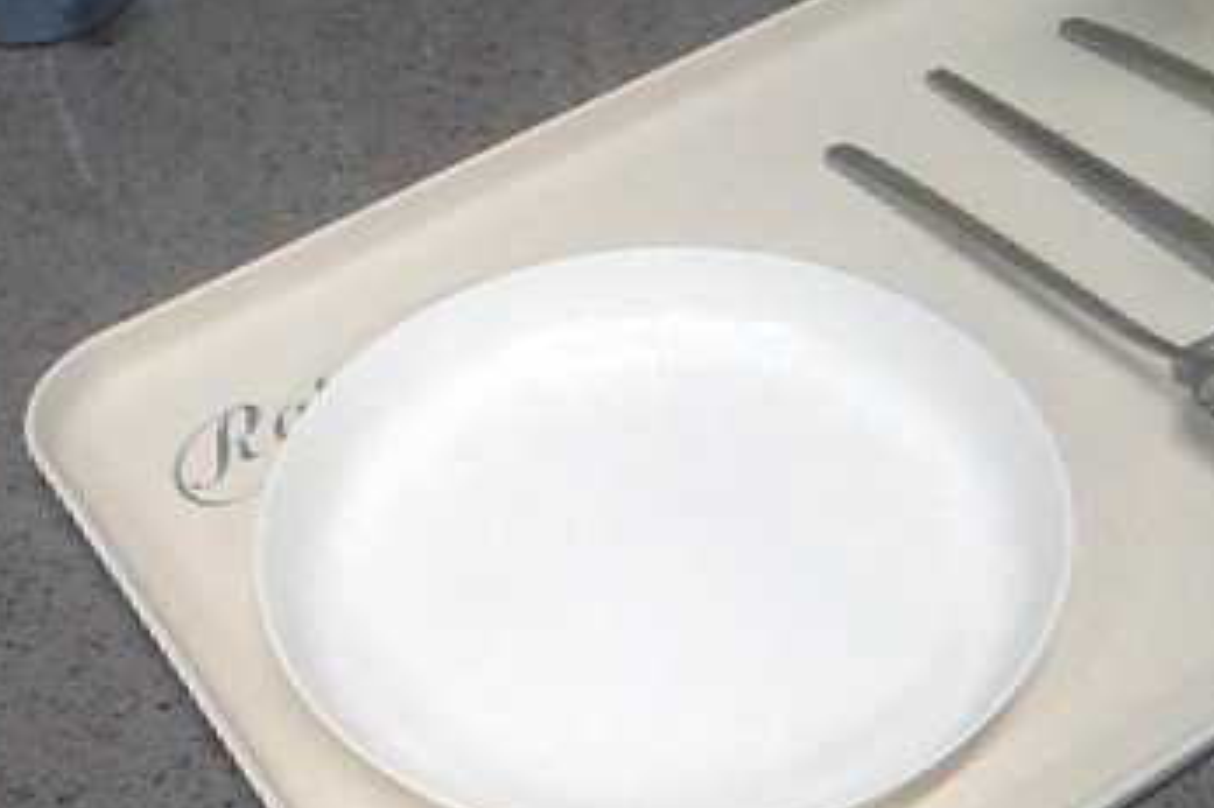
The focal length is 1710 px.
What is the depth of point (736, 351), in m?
0.443
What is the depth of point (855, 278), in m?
0.434
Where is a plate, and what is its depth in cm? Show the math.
Position in the image: (669, 547)
Opposite edges: (260, 552), (1068, 552)
Span in pixels = 1068 - 260 = 808 px
Actual span ~ 18.2 cm
Depth = focal length * actual span / span in pixels = 1710 * 18.2 / 808 = 38.5 cm
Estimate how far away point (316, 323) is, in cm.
47.7
